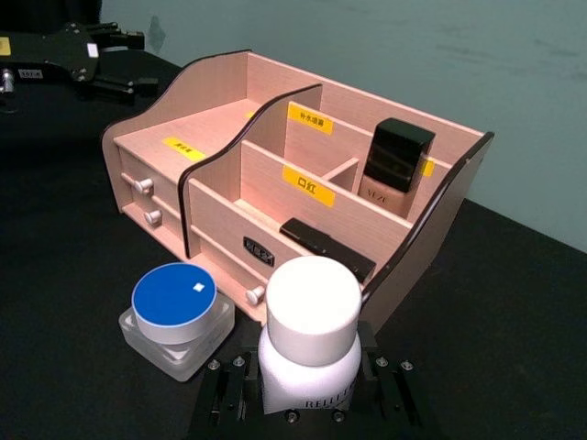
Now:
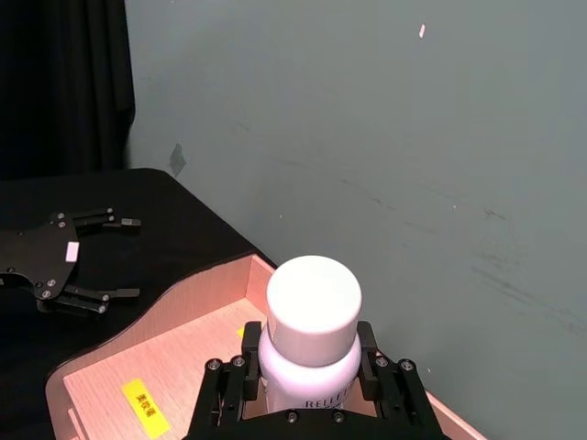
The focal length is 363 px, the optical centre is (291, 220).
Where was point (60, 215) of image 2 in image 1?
[73, 25]
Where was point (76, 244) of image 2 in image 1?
[94, 45]
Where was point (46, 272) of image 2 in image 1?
[76, 63]
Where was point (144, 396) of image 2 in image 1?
[180, 144]
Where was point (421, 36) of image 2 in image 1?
out of view
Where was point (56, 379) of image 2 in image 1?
[108, 138]
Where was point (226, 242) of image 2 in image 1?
hidden
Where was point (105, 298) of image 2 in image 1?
[130, 84]
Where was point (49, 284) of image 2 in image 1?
[82, 71]
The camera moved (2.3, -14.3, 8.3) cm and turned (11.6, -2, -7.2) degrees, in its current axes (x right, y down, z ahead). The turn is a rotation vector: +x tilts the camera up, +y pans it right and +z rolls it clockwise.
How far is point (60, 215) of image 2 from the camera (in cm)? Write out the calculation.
In image 1: (73, 25)
Lens distortion: small
With the camera's turn undone = (73, 25) rotated by (-11.6, 2, 7.2) degrees = (126, 92)
Parallax in y = 92 − 215 = -123 px
Pixels from centre = 92 − 220 = -128 px
Depth = (focal length × move down − pixels from centre × move ahead) / parallax = (363 × (-14.3) − (-128) × 8.3) / (-123) = (-5190.9 − (-1062.4)) / (-123) = -4128.5 / (-123) = 33.6 cm
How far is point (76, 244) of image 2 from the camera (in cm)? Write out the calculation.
In image 1: (94, 45)
Lens distortion: small
With the camera's turn undone = (94, 45) rotated by (-11.6, 2, 7.2) degrees = (141, 111)
Parallax in y = 111 − 244 = -133 px
Pixels from centre = 111 − 220 = -109 px
Depth = (focal length × move down − pixels from centre × move ahead) / parallax = (363 × (-14.3) − (-109) × 8.3) / (-133) = (-5190.9 − (-904.7)) / (-133) = -4286.2 / (-133) = 32.2 cm
